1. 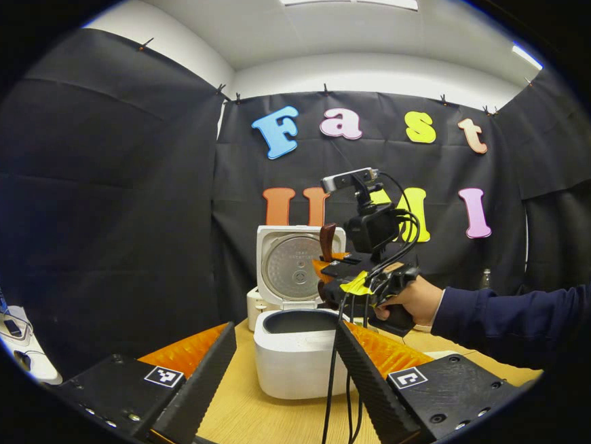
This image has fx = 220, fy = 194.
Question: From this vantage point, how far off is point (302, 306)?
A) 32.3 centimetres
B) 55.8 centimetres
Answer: B)

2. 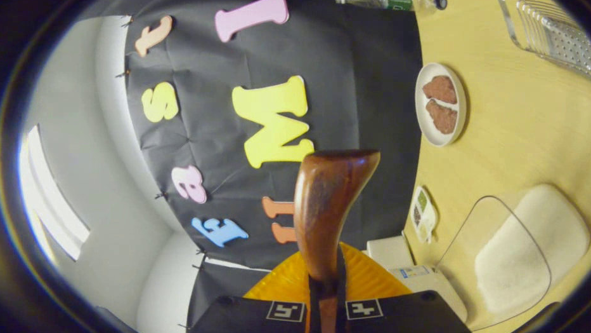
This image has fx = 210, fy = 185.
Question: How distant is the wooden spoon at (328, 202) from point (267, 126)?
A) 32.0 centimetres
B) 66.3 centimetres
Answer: B)

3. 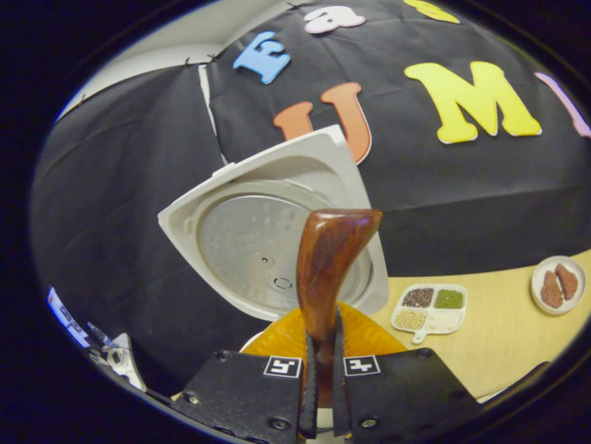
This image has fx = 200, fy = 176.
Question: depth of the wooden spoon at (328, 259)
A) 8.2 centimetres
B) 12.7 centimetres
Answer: A)

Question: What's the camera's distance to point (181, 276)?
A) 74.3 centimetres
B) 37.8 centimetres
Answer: A)

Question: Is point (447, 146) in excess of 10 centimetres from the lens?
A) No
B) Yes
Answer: B)

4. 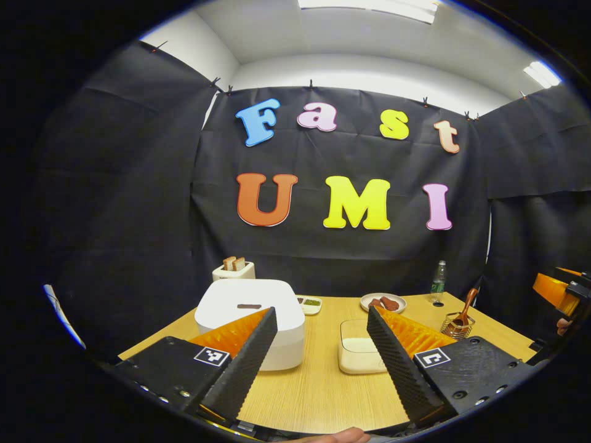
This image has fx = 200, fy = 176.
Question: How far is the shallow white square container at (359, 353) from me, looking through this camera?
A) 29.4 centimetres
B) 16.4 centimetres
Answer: A)

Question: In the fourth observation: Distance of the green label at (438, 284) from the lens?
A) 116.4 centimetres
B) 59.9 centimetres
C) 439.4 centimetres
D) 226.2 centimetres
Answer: B)

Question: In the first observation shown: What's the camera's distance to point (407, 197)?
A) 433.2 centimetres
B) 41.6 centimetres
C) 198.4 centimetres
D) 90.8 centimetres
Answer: D)

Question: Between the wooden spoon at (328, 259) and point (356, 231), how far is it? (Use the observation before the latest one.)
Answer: 1.8 centimetres

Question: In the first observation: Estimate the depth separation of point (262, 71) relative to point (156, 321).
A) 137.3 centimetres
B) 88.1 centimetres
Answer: B)

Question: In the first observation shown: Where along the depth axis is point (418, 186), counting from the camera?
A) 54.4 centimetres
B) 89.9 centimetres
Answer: B)

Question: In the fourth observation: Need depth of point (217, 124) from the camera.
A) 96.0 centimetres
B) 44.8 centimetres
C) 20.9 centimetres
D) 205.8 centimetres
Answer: A)

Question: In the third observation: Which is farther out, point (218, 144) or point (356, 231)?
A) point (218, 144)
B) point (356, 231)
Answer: A)

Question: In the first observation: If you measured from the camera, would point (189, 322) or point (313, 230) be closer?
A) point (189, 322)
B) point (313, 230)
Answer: B)

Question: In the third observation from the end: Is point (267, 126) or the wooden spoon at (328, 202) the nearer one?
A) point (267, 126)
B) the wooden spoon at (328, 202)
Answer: B)

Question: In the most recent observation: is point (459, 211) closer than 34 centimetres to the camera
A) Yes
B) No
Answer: B)

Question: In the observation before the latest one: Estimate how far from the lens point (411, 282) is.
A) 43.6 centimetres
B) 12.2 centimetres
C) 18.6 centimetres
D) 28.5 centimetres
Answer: A)

